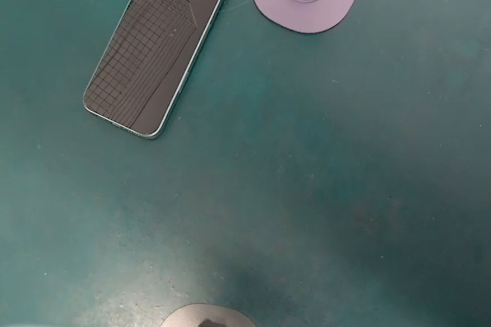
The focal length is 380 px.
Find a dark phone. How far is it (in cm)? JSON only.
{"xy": [145, 65], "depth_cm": 30.5}
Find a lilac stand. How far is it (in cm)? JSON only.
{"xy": [301, 12], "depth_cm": 30.5}
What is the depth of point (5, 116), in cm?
31.5
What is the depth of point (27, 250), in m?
0.291
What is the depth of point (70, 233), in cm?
29.0
